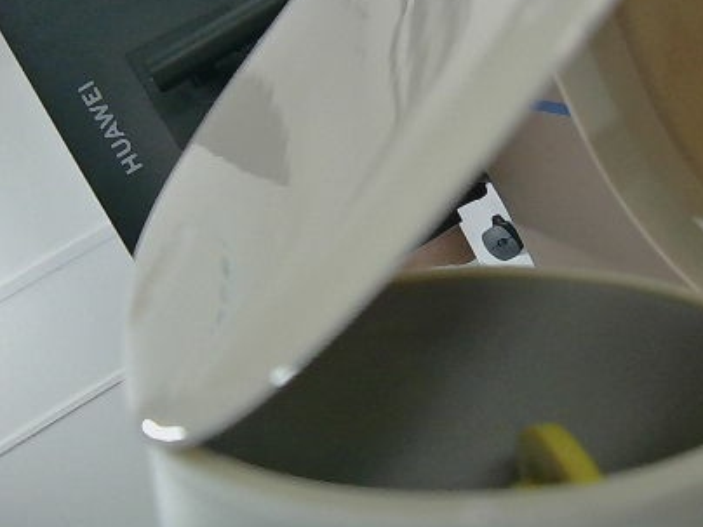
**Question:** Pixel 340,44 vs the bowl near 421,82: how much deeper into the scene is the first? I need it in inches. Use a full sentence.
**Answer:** From the camera, pixel 340,44 is more distant than the bowl near 421,82 by 1.0 in.

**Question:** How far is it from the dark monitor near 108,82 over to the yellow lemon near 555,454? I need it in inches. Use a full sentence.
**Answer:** The real-world distance between the dark monitor near 108,82 and the yellow lemon near 555,454 is approximately 31.9 in.

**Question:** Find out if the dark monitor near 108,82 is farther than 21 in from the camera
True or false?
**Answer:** True.

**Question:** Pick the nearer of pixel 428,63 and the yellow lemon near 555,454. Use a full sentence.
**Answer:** Between the yellow lemon near 555,454 and pixel 428,63, the nearer to the camera turns out to be pixel 428,63.

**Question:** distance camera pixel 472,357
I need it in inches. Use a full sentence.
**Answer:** The distance from the camera to pixel 472,357 is 5.6 in.

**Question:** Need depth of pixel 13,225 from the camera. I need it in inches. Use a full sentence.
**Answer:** The distance between the lens and pixel 13,225 is 100.8 in.

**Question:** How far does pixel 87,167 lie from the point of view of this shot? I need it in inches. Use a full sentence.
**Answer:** Pixel 87,167 sits 33.1 in from the camera.

